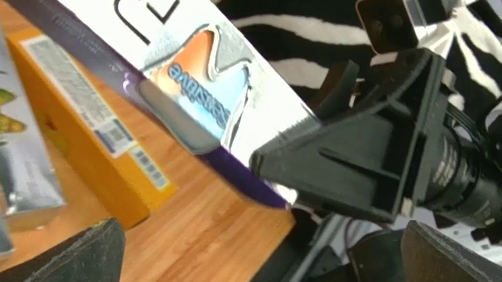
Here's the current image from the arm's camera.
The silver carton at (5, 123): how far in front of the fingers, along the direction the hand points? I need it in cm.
~17.3 cm
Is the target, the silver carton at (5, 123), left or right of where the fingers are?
left
